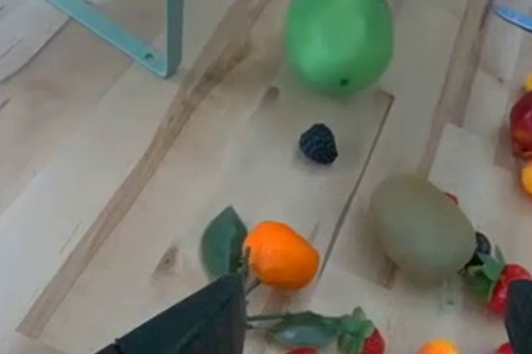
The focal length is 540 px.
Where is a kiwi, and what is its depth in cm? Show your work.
Pixel: (427, 234)
Endpoints: (380, 183), (457, 270)
Span in the image = sqrt((457 - 380)**2 + (270 - 183)**2) = 116 px
Actual span ~ 7.1 cm
Distance = focal length * actual span / span in the image = 540 * 7.1 / 116 = 33.1 cm
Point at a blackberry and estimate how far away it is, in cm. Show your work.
Pixel: (315, 141)
Endpoints: (306, 131), (335, 160)
Span in the image = sqrt((335 - 306)**2 + (160 - 131)**2) = 41 px
Actual span ~ 2.7 cm
Distance = focal length * actual span / span in the image = 540 * 2.7 / 41 = 35.6 cm
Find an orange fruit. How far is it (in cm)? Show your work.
Pixel: (285, 257)
Endpoints: (250, 232), (309, 281)
Span in the image = sqrt((309 - 250)**2 + (281 - 232)**2) = 77 px
Actual span ~ 4.1 cm
Distance = focal length * actual span / span in the image = 540 * 4.1 / 77 = 28.8 cm
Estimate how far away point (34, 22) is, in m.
0.364
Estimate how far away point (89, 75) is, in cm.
35.5
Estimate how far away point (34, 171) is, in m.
0.312
